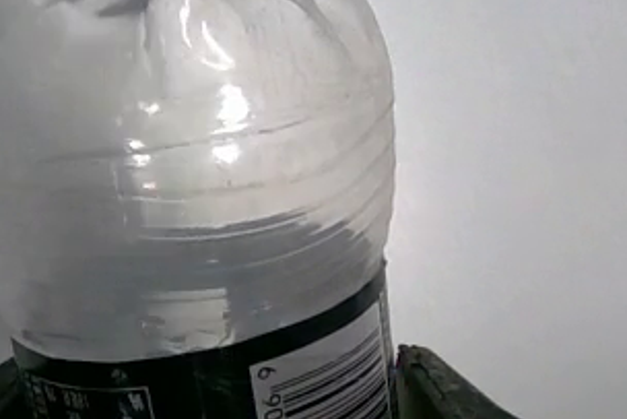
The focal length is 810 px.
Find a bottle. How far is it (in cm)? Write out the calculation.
Pixel: (163, 139)
Edge pixels: (18, 355), (389, 337)
Apparent size = sqrt((389 - 18)**2 + (355 - 337)**2) = 371 px
Physical size ~ 5.0 cm
Depth = focal length * physical size / apparent size = 810 * 5.0 / 371 = 10.9 cm
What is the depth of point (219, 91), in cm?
10.9
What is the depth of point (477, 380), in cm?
25.3
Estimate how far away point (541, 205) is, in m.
0.242
